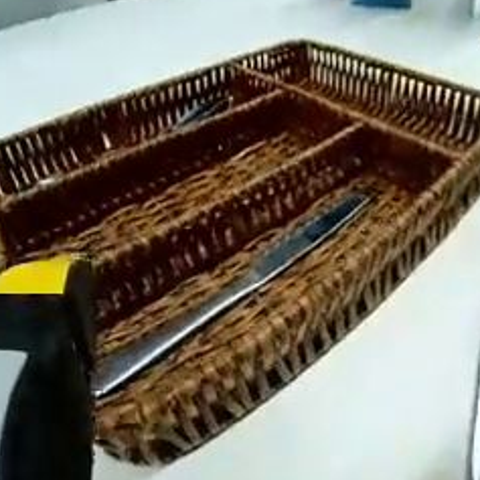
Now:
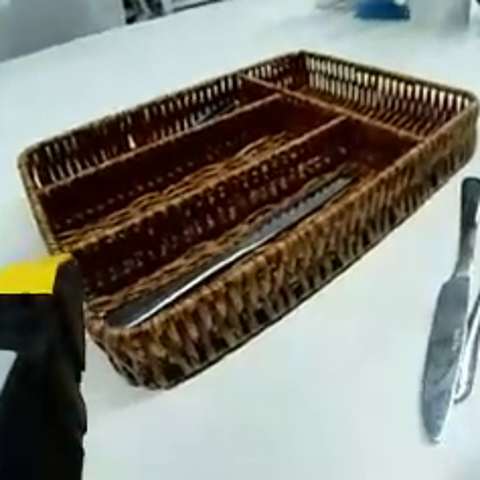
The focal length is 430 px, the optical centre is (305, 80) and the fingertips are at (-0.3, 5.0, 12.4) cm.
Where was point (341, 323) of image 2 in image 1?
[367, 377]
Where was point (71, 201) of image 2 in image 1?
[35, 216]
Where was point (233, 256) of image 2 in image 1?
[235, 296]
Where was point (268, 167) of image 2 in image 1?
[273, 183]
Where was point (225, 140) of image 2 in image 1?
[217, 144]
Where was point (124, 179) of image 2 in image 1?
[97, 190]
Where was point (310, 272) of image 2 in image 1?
[332, 320]
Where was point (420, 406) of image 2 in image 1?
[467, 476]
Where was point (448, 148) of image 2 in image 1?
out of view
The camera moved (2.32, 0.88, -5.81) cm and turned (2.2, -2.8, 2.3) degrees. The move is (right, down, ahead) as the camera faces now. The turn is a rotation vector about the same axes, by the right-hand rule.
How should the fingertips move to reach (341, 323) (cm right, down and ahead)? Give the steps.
Same point in image 1: (367, 377)
Lens distortion: too large to triangulate
Estimated depth: about 21.4 cm
Right of the camera: about 2.0 cm
Down from the camera: about 13.6 cm
Offset = (right, down, depth) - fingertips = (2.0, 13.6, 21.4) - (-0.3, 5.0, 12.4) = (2.3, 8.6, 9.0) cm
Is that point where the fingertips would close? no
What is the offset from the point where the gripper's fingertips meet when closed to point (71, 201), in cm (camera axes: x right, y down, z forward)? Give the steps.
Same point in image 1: (35, 216)
Lens distortion: too large to triangulate
Estimated depth: about 28.3 cm
Right of the camera: about -17.8 cm
Down from the camera: about 9.2 cm
Offset = (right, down, depth) - fingertips = (-17.8, 9.2, 28.3) - (-0.3, 5.0, 12.4) = (-17.5, 4.2, 15.9) cm
Is that point where the fingertips would close? no
